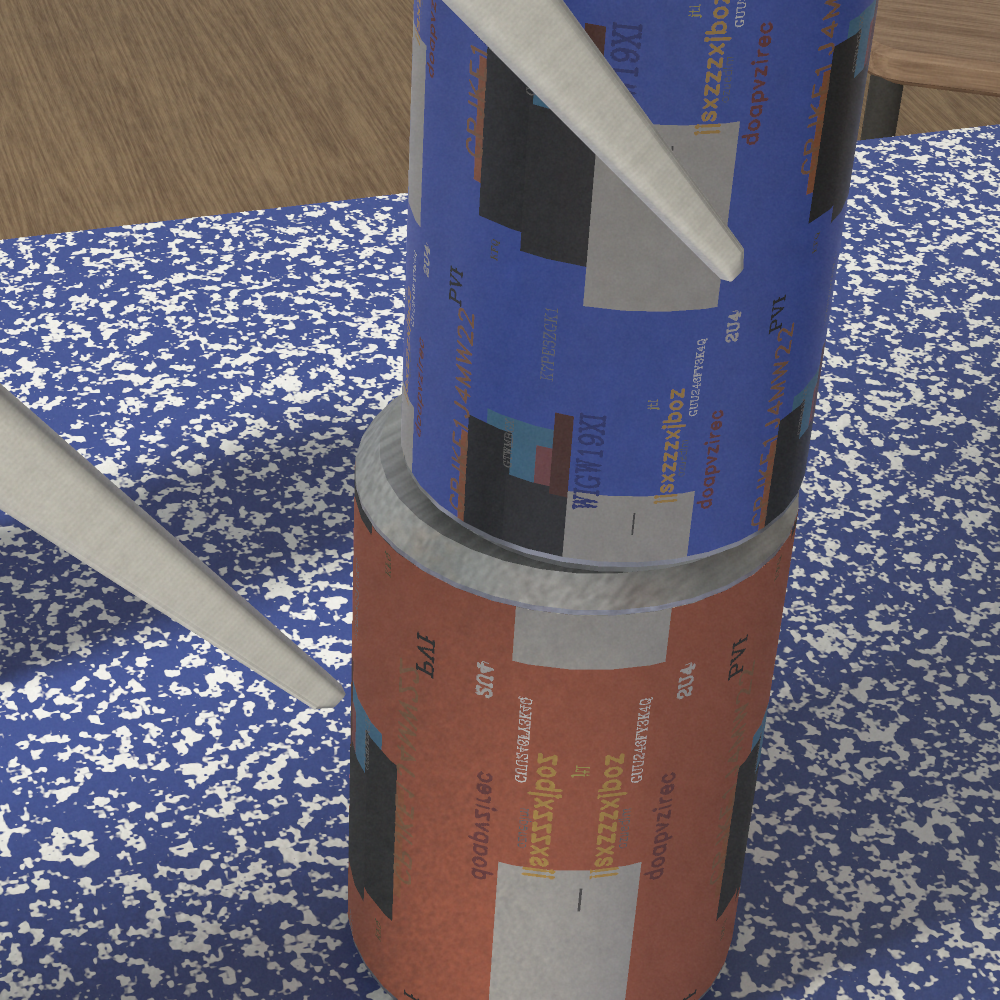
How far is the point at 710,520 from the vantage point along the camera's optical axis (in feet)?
1.144

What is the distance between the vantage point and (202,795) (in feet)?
1.539

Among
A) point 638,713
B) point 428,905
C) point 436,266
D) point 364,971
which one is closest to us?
point 436,266

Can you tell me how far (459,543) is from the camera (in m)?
0.359

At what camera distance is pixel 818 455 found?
580mm

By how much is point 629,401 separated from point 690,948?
124 mm

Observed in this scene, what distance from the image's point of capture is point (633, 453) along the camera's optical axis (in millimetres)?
337

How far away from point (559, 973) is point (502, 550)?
8.6cm

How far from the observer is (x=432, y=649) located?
368mm

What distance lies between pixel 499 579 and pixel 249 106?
2479 mm

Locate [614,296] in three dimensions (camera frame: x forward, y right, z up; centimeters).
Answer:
(32.2, 1.6, 2.8)

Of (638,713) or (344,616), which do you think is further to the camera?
(344,616)

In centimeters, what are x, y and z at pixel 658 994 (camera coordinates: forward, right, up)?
(41.2, 2.8, -8.9)

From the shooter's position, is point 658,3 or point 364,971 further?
point 364,971

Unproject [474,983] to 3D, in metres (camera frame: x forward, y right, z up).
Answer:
(0.405, -0.004, -0.085)

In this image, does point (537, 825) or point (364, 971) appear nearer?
point (537, 825)

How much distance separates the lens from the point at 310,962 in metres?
0.434

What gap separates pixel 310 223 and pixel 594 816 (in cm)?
32.2

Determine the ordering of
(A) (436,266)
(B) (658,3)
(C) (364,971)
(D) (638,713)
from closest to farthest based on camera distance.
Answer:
(B) (658,3) < (A) (436,266) < (D) (638,713) < (C) (364,971)

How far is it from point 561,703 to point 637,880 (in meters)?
0.044

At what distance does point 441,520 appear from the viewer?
36.4 centimetres

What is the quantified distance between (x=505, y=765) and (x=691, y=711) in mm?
31

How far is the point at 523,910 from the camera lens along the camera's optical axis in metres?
0.392
